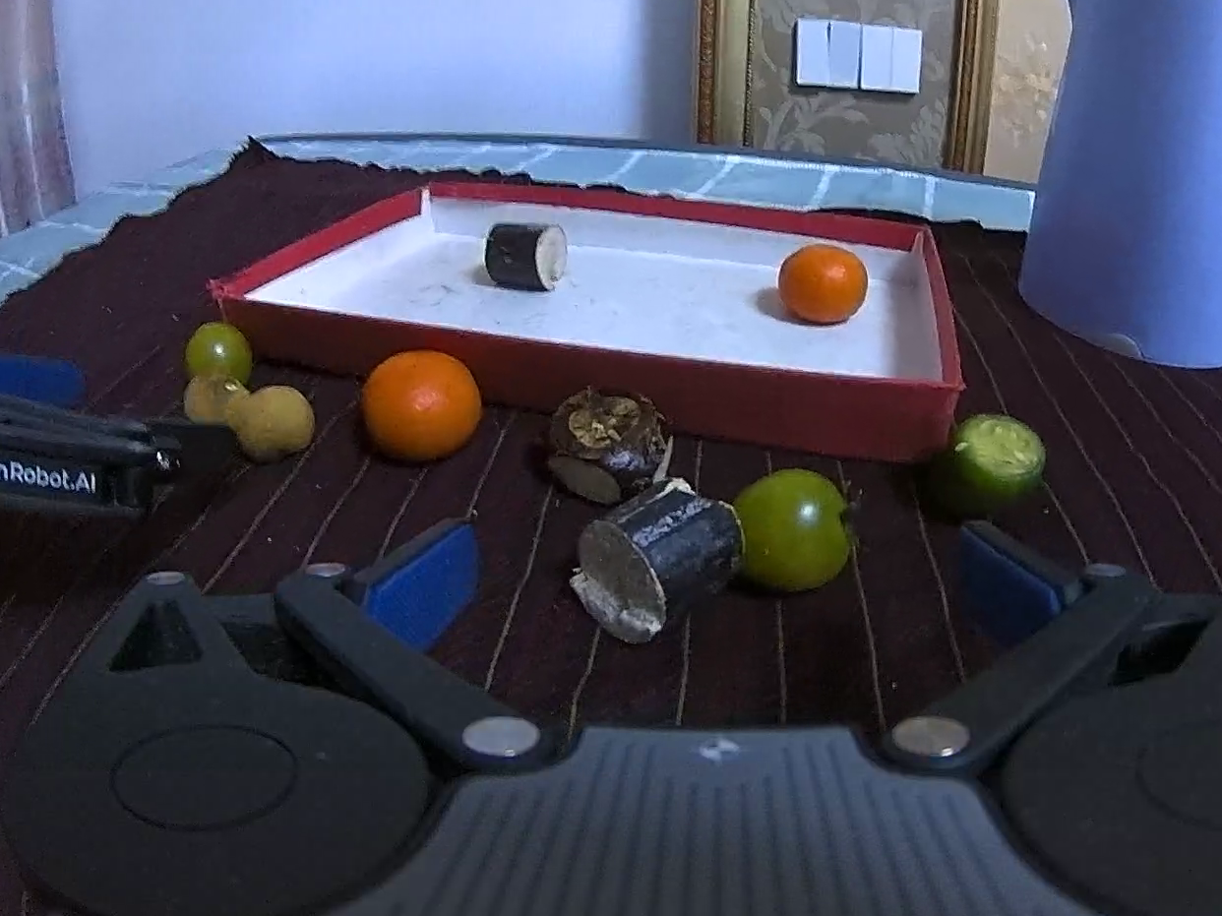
Q1. What's the camera depth reading for the dark cylindrical chunk at 526,255? No need to be exact.
A1. 36 cm.

Q2. Which has the larger distance to the camera, the blue kettle at 1174,138 or the dark striped tablecloth at 1182,470?
A2. The blue kettle.

Q3. How wide is the smaller orange at 822,284, so I know how far to open the claw? No need to be exact.
A3. 4 cm.

Q4. I need to know which of the smaller orange at 822,284 and the brown shrivelled fruit at 606,439 is farther from the camera.
A4. The smaller orange.

Q5. Which sits further from the lens, the cut lime at 987,462 or the red tray at 582,369?
A5. The red tray.

